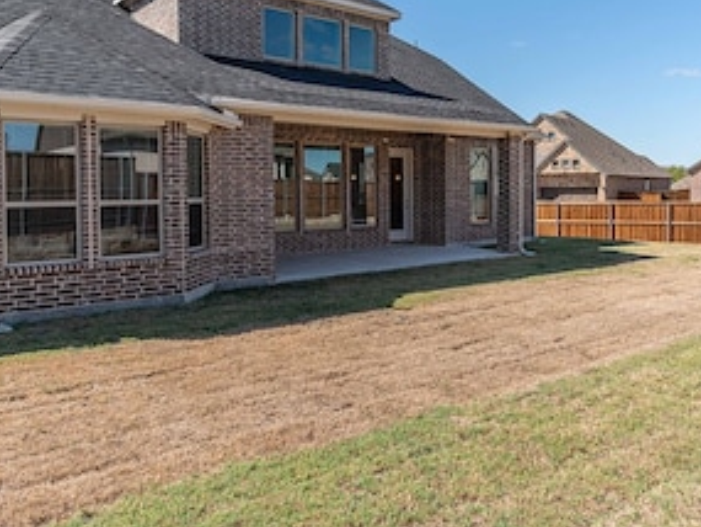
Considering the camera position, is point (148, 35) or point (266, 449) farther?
point (148, 35)

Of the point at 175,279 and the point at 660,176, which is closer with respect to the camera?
the point at 175,279

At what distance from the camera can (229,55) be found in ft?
42.4

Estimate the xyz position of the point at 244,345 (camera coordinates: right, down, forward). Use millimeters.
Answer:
(-1116, 851, 7210)

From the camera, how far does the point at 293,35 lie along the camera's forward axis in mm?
13732

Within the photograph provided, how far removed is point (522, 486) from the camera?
373cm

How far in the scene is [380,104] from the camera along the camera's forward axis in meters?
12.9

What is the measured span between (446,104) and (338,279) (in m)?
5.32

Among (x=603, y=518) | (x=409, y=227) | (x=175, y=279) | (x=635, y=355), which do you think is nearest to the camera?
(x=603, y=518)

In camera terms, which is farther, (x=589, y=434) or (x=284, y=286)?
(x=284, y=286)

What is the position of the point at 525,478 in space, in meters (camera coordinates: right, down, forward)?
(1.04, 1.23, 3.82)

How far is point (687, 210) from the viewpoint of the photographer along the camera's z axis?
1994 cm

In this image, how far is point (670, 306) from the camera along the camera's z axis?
9096 mm

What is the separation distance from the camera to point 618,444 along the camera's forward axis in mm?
4259

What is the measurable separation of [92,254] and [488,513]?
6930 mm

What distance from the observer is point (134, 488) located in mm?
3890

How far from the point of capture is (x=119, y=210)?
8.98 m

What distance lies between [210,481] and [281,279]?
25.8ft

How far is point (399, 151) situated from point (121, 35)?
747 centimetres

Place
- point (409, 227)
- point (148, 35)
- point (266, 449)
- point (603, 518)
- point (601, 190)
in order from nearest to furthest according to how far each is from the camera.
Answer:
1. point (603, 518)
2. point (266, 449)
3. point (148, 35)
4. point (409, 227)
5. point (601, 190)

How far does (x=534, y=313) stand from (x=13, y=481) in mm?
6490

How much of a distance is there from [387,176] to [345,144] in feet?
5.27

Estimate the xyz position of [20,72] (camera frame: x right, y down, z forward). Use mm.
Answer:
(-4010, -2387, 7969)
